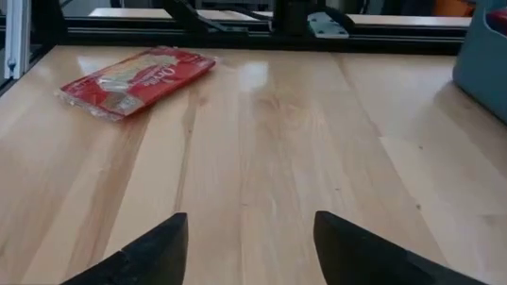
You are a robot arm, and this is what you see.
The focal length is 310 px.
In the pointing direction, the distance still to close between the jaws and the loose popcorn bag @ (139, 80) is 10 inches.
